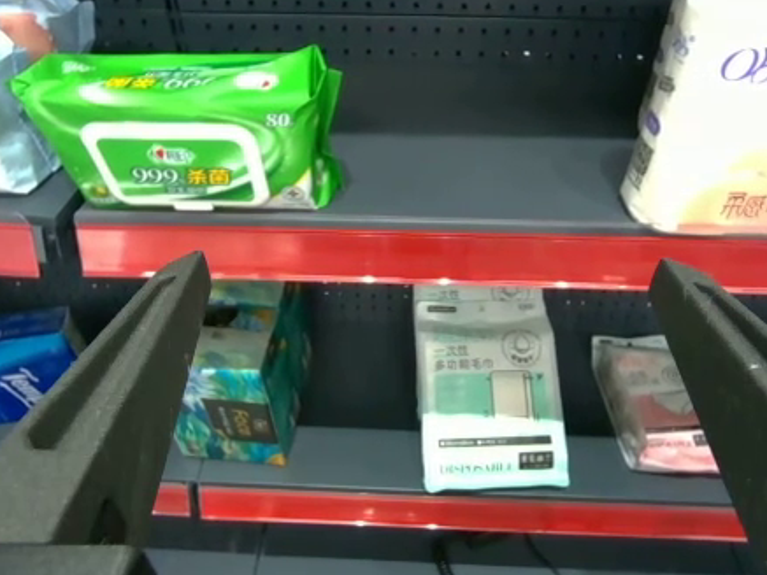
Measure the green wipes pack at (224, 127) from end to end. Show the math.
Physical span ≈ 18.2 cm
Opposite edges: (43, 131), (329, 126)
Span in the image = √((329 - 43)² + (131 - 126)²) = 286 px
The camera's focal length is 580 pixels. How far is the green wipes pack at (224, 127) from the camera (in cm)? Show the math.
Depth = focal length · physical span / span in the image = 580 · 18.2 / 286 = 36.9 cm
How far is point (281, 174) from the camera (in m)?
0.40
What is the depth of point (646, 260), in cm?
42.6
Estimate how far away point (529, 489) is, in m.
0.68
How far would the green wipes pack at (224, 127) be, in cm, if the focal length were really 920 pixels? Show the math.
Depth = focal length · physical span / span in the image = 920 · 18.2 / 286 = 58.5 cm
